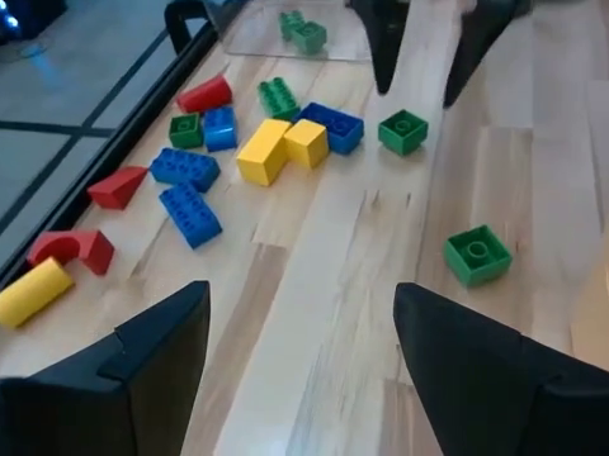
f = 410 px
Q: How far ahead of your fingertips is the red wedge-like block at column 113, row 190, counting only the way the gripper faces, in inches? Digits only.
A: 11.4
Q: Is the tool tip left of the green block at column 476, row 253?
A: Yep.
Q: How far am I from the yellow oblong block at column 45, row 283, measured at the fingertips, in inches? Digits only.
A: 11.9
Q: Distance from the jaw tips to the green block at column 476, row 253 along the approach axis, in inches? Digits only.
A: 6.7
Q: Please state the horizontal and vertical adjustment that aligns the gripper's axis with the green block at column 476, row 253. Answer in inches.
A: 5.4 right, 2.3 down
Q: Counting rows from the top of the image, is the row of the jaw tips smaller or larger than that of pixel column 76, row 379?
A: Smaller.
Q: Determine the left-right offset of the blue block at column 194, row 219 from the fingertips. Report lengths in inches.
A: 2.9 left
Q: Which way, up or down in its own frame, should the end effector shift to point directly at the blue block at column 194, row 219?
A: down
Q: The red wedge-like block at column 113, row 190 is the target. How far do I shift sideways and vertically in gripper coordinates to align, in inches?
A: 6.3 left, 1.7 down
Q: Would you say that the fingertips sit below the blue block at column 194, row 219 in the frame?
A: Yep.
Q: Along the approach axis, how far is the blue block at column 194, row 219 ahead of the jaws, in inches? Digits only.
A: 9.5
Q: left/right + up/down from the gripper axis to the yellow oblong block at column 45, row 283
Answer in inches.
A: 7.7 left, 4.0 down
